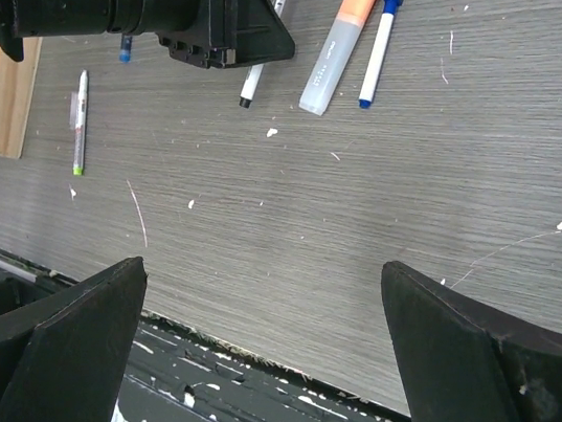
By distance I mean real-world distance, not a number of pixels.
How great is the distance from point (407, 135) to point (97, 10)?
0.22 metres

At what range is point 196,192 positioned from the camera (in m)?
0.40

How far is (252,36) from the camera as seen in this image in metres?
0.30

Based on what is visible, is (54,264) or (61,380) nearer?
(61,380)

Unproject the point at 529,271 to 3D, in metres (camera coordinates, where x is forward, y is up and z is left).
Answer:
(0.261, -0.038, -0.156)

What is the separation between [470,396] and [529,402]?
0.02 metres

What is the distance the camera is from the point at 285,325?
0.34 meters

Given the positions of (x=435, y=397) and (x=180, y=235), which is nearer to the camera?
(x=435, y=397)

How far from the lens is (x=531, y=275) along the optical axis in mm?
260

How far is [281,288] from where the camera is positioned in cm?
34.3

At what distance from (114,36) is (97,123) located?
0.10m

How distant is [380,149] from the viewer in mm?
314

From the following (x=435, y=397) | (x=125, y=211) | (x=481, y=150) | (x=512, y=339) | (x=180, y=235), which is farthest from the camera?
(x=125, y=211)

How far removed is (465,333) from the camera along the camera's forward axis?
87 millimetres

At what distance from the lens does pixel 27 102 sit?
1.794 ft

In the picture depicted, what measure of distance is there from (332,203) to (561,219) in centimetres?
15.1

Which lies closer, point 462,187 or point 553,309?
point 553,309

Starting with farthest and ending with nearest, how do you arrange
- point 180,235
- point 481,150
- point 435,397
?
point 180,235, point 481,150, point 435,397

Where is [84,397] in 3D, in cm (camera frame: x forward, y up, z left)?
(9.9, -4.7, 4.9)

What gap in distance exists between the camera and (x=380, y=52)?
313mm

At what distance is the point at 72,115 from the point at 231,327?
1.106ft

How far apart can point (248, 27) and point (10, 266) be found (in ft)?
1.52

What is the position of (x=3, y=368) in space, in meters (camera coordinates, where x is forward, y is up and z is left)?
(0.069, -0.027, 0.048)
